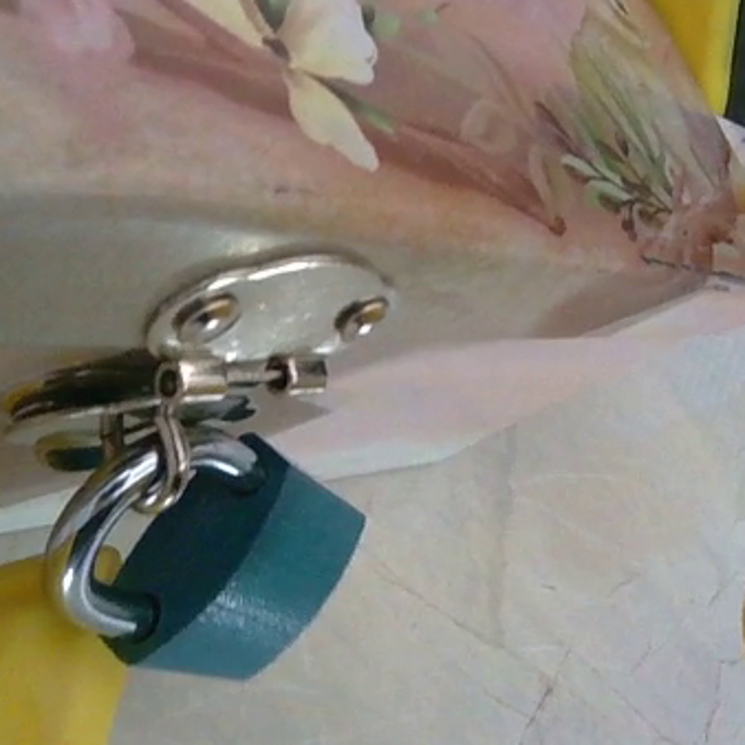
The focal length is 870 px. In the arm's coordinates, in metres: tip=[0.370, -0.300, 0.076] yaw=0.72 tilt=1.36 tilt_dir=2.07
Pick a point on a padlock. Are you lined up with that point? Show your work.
Padlock: pixel (230, 574)
Where the gripper would land, going straight down: (151, 720)
Offset right in the image ≈ -0.027 m, after correcting for the viewing angle (in raw pixels, the point is right of the landing spot)
Offset up in the image ≈ -0.008 m, after correcting for the viewing angle (in raw pixels, the point is above the landing spot)
Image right, in the arm's axes = (cos(yaw), sin(yaw)) = (cos(0.72), sin(0.72)) = (0.752, 0.659)
Image up, in the arm's axes = (-sin(yaw), cos(yaw)) = (-0.659, 0.752)
Move = offset right · image right + offset up · image up = -0.027 · (0.752, 0.659) + (-0.008) · (-0.659, 0.752) = (-0.015, -0.024) m
Target = tip + move = (0.370, -0.300) + (-0.015, -0.024) = (0.355, -0.324) m
Distance to move = √((-0.015)² + (-0.024)²) = 0.028 m
Lined up (within 0.02 m)? 0.028 ≥ 0.02, so no
